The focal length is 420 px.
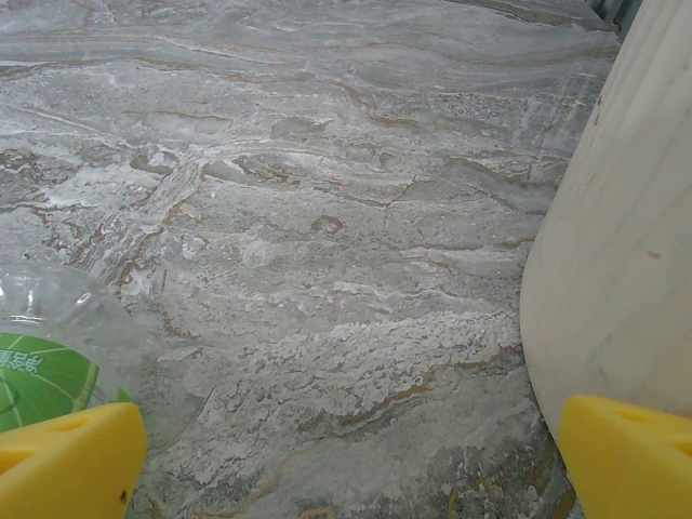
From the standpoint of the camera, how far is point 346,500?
0.434 ft

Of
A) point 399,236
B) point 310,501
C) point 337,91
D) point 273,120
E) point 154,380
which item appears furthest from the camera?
point 337,91

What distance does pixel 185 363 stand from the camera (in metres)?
0.159

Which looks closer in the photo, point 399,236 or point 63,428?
point 63,428

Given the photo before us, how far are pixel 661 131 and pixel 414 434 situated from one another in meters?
0.113

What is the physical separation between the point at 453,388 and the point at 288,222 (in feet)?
0.346

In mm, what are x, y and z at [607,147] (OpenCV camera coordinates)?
(67, -29, 108)

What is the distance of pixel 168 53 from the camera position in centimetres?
29.6

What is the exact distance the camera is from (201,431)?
0.144m

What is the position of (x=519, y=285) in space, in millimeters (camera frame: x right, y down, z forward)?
(75, 11, 183)

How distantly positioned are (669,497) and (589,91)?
28.4cm

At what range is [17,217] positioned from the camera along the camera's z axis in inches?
7.91

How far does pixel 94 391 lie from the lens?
114mm

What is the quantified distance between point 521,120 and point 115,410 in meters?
0.258

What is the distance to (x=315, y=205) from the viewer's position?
20.9 centimetres

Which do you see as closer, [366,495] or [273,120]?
[366,495]

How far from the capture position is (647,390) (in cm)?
9.1
